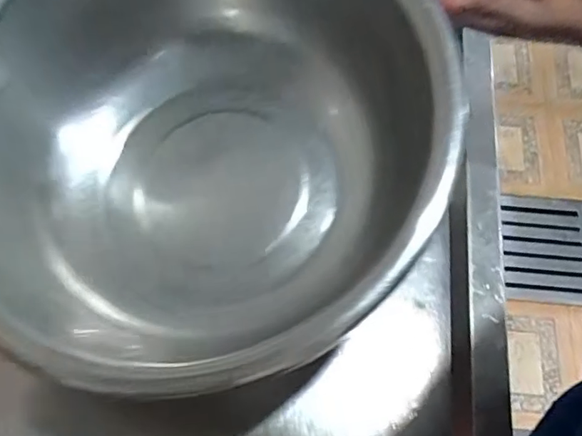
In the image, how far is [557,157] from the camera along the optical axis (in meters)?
1.558

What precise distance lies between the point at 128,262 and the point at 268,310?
0.402ft

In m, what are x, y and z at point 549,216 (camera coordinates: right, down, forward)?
(0.674, 0.000, 1.428)

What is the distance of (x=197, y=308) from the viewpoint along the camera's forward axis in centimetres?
43.8

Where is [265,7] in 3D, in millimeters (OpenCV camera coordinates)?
(-20, -170, 477)

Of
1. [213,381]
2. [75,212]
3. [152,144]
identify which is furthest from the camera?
[152,144]

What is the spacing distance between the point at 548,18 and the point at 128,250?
1.164 ft

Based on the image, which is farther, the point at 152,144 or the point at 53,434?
the point at 152,144

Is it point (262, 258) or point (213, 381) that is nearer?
point (213, 381)

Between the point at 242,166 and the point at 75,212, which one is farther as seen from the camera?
the point at 242,166

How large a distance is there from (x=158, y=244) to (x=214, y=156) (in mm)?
99

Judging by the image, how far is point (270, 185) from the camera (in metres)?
0.513

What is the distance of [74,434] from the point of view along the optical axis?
405mm

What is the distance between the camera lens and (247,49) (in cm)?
50.2

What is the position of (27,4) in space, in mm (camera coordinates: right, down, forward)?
(-199, -159, 449)

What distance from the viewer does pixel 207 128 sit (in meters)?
0.520

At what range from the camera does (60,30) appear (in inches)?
18.52

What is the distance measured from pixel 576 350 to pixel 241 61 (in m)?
1.100

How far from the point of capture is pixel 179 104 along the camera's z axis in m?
0.516

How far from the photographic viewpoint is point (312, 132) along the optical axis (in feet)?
1.697

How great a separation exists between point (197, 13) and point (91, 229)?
199 mm

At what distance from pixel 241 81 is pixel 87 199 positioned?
0.170 m

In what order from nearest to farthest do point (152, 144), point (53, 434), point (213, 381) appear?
1. point (213, 381)
2. point (53, 434)
3. point (152, 144)
